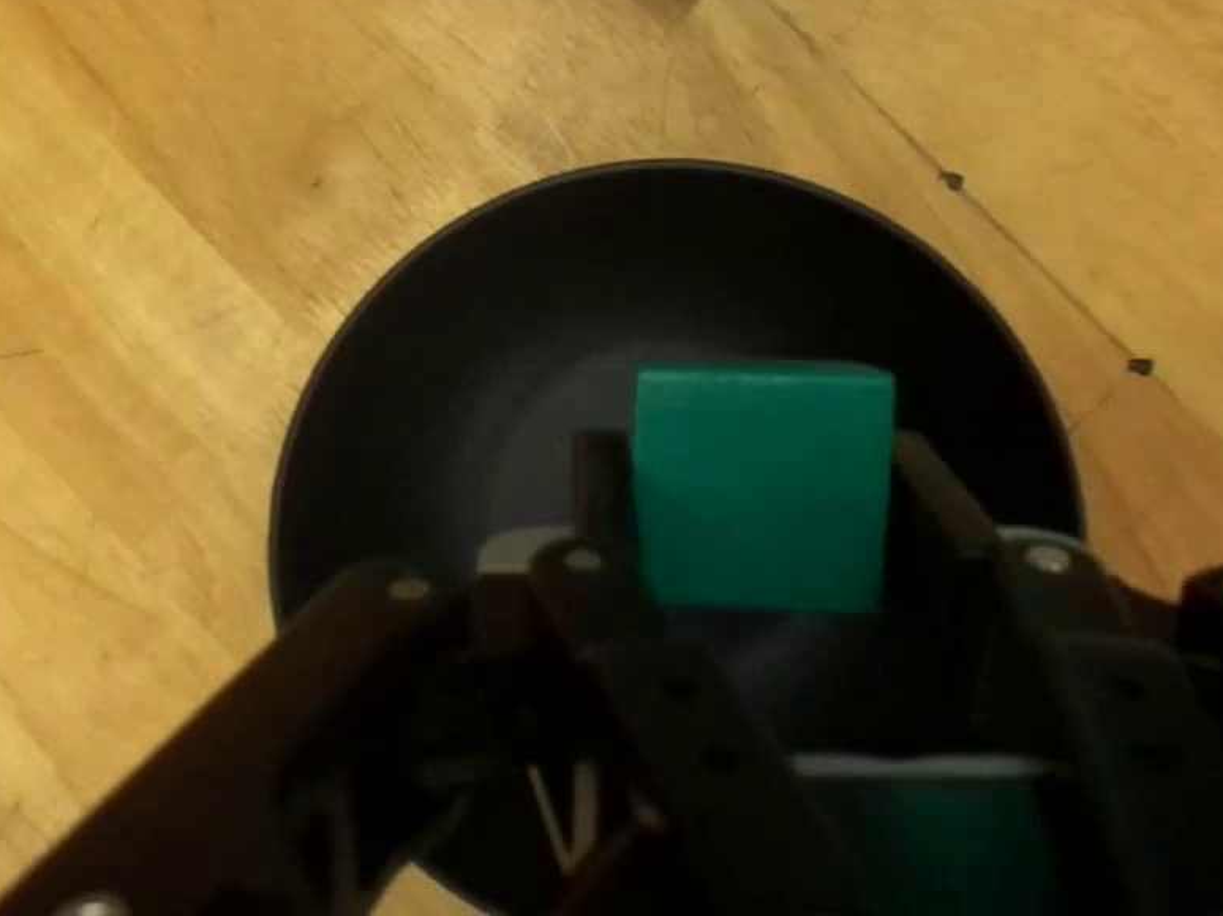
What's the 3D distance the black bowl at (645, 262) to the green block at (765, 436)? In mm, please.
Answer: 135 mm
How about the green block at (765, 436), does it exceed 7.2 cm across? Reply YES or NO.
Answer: NO
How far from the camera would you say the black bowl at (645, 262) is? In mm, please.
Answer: 282 mm
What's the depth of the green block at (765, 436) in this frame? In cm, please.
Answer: 15.2 cm
